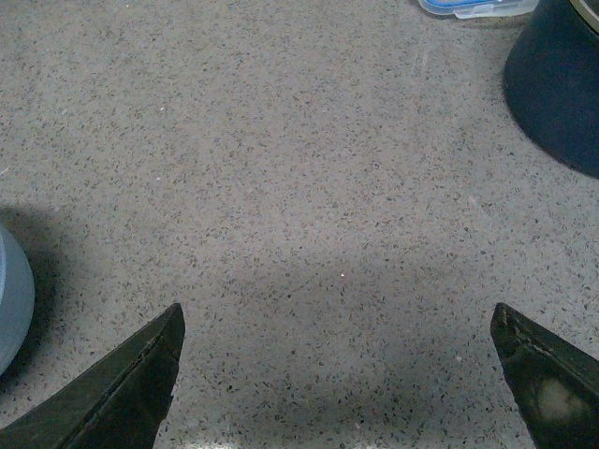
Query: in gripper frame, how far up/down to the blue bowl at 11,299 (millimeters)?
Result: 50 down
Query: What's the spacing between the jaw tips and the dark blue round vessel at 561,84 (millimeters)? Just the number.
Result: 224
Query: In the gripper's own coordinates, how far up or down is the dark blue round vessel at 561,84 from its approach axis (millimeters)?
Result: 34 up
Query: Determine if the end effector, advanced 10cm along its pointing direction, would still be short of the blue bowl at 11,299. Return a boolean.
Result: False
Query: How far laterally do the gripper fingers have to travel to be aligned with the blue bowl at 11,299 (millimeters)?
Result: 148 to the left
